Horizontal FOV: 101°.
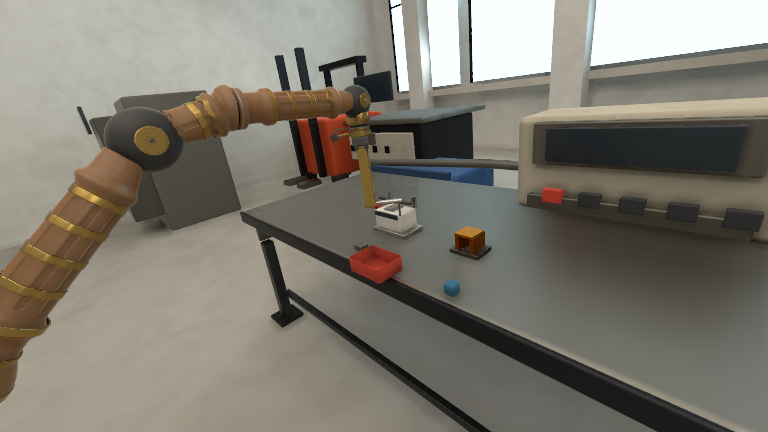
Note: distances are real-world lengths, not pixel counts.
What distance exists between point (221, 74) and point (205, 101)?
22.195 feet

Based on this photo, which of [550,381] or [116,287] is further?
[116,287]

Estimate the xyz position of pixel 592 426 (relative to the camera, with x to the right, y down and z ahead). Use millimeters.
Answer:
(899, 908, 1384)

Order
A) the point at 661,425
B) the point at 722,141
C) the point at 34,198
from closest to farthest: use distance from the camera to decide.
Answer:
the point at 661,425, the point at 722,141, the point at 34,198

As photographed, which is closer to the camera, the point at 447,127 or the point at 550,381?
the point at 550,381

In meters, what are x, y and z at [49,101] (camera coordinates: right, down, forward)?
(-4.991, -1.708, 4.788)

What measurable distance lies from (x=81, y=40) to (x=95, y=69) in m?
0.409

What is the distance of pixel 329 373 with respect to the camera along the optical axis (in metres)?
1.829

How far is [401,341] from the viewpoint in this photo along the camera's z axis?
1.994 metres

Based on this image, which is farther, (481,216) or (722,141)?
(481,216)

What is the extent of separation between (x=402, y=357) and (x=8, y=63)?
6.615 meters

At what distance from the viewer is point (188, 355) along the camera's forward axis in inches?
83.19

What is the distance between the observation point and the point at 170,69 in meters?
5.717

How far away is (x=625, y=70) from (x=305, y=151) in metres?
5.220

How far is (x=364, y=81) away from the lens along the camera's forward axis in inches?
168.36

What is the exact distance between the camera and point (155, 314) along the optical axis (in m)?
2.616

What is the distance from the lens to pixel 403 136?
4098mm

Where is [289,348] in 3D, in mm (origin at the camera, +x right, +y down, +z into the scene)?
(-606, 850, 2058)

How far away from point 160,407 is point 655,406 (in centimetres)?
219.1

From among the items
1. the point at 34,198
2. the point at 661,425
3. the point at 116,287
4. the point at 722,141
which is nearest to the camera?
the point at 661,425

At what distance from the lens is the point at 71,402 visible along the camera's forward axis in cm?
186.3

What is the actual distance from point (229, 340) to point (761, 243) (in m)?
2.666

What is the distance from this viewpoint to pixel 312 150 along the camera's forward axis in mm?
5403
